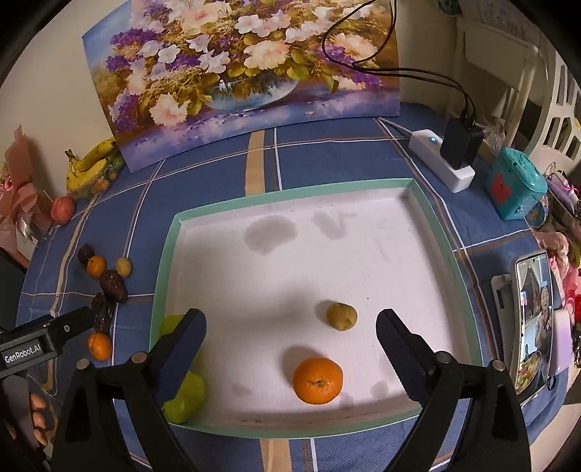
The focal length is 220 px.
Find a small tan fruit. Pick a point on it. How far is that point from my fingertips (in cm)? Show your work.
Where the fingertips would meet: pixel (291, 310), depth ≈ 12.9 cm
Small tan fruit: pixel (340, 315), depth ≈ 17.0 cm
Ahead = object depth - fingertip depth = 17.0 - 12.9 = 4.1 cm
Right of the fingertips ≈ 4.0 cm
Down from the fingertips ≈ 1.7 cm
Straight-line distance = √(ahead² + right² + down²) = √(4.1² + 4.0² + 1.7²) = 6.0 cm
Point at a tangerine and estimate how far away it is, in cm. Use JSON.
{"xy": [318, 380], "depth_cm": 13.6}
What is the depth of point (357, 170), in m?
0.277
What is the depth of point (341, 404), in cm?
14.9
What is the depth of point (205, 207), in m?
0.243
